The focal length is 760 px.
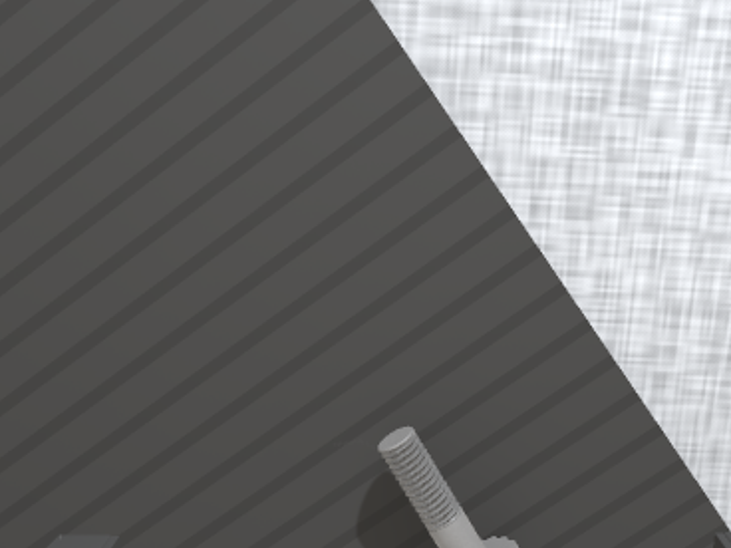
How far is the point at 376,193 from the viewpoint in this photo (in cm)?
17.8

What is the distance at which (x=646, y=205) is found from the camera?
17.9cm

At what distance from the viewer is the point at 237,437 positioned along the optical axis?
189mm

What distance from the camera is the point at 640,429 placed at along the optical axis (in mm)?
185

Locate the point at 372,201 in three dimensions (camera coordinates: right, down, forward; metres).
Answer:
(0.002, -0.017, 0.178)

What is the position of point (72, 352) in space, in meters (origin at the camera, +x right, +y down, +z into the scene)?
(-0.071, 0.019, 0.187)

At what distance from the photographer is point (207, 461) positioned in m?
0.191

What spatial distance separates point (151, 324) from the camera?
7.30 inches

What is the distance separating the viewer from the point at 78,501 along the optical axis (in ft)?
0.636

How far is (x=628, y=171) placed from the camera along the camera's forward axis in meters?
0.178

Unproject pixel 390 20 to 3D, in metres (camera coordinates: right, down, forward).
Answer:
(0.006, -0.057, 0.174)

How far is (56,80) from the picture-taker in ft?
0.580
